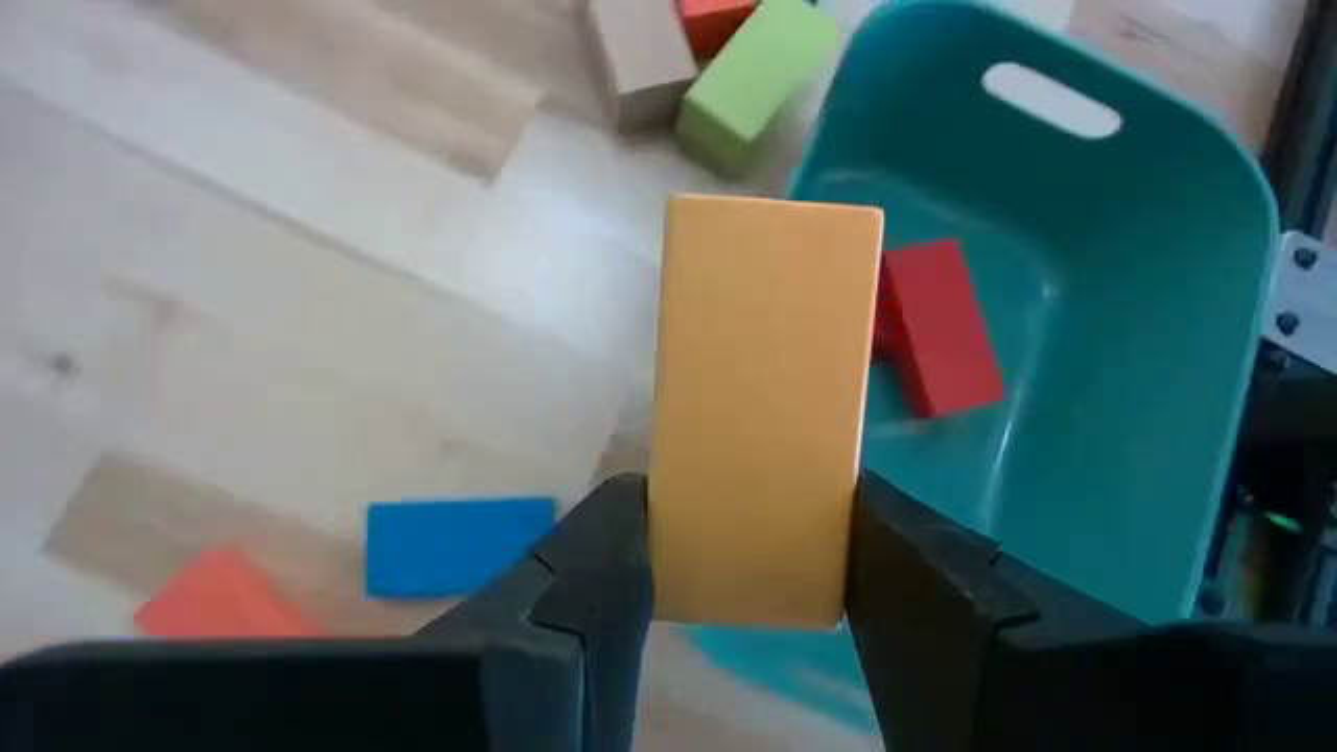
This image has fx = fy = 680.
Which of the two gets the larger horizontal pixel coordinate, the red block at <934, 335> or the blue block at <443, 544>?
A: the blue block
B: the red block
B: the red block
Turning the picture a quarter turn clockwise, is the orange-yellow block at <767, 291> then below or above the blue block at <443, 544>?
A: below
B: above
A: below
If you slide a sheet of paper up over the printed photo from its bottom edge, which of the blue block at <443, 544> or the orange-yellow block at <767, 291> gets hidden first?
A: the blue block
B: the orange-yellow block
A: the blue block
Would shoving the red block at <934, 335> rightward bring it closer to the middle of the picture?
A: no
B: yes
A: no
